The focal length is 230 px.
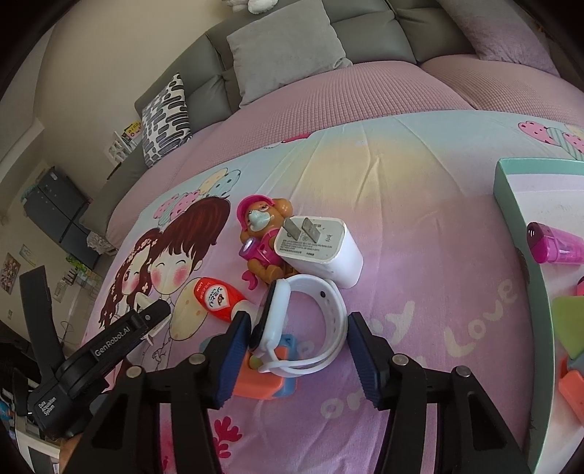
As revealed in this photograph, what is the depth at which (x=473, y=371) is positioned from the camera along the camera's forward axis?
76 mm

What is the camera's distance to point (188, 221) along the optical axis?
0.915 feet

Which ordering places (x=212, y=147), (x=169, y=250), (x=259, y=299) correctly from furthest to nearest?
(x=212, y=147) → (x=169, y=250) → (x=259, y=299)

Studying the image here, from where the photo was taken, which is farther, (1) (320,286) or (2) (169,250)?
(2) (169,250)

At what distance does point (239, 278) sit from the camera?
0.591ft

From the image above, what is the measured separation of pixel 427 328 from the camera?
101 millimetres

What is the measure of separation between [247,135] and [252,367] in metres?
0.45

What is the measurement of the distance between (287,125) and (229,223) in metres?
0.24

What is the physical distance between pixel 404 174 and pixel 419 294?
0.10m

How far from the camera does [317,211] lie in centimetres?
18.2

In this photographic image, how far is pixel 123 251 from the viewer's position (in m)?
0.37

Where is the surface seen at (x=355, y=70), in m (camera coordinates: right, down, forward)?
(0.157, -0.494, 0.425)

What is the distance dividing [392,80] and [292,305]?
46.2 centimetres

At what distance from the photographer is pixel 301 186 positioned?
8.26 inches

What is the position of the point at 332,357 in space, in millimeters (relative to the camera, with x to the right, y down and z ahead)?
(18, 49, 102)

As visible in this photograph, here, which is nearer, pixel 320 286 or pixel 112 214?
pixel 320 286

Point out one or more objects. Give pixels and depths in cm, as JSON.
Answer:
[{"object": "orange block", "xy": [255, 387], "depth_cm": 10.8}]

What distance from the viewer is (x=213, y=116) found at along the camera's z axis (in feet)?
2.76
